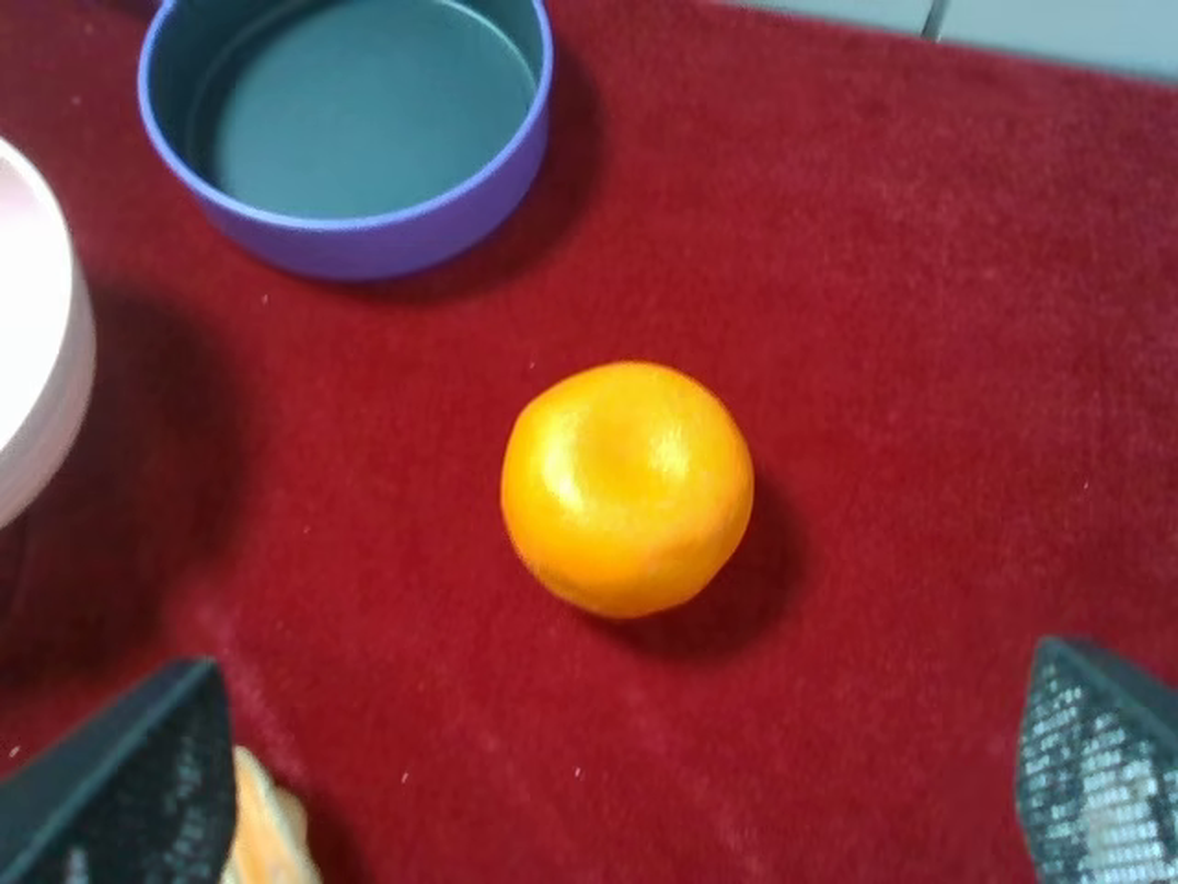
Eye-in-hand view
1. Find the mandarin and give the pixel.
<630, 487>
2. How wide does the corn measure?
I can't see the corn here.
